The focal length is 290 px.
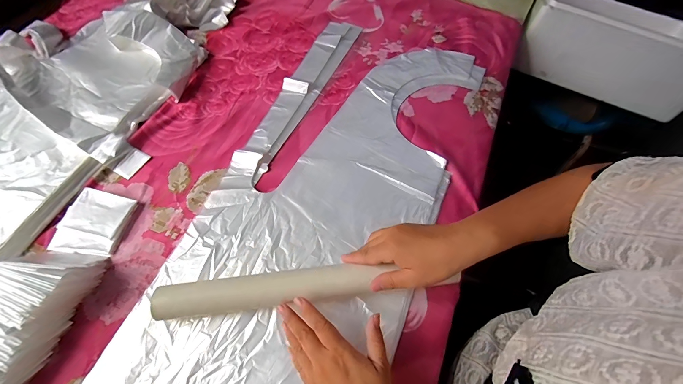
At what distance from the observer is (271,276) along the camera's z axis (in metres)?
0.36

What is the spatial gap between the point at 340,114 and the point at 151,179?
31.9cm

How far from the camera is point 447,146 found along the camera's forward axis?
1.536 ft

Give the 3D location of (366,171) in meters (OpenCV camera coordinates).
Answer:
(0.038, -0.032, 0.448)

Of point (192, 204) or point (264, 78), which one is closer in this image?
point (192, 204)

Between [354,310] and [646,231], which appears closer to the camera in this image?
[646,231]

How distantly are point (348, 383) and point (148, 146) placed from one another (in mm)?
459

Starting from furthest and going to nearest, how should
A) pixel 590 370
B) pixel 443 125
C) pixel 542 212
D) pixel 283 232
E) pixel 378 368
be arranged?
pixel 443 125, pixel 283 232, pixel 542 212, pixel 378 368, pixel 590 370

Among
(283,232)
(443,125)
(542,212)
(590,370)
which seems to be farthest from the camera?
(443,125)

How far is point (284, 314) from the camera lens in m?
0.33

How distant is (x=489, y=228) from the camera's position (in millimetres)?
305

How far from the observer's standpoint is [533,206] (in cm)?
33.3

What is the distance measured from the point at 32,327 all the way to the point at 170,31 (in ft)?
1.66

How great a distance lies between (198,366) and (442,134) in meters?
0.47

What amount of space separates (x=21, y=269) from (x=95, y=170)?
6.51 inches

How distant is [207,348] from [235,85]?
0.43 m

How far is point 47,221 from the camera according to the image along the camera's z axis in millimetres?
411

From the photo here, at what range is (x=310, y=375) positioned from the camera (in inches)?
11.55

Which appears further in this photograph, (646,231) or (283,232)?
(283,232)

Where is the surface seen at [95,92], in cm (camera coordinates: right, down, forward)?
(-43.0, -17.4, 50.7)

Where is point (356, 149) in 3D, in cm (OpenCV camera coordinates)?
(2.5, -6.8, 46.9)

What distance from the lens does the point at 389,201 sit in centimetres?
43.1

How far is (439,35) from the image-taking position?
0.59m
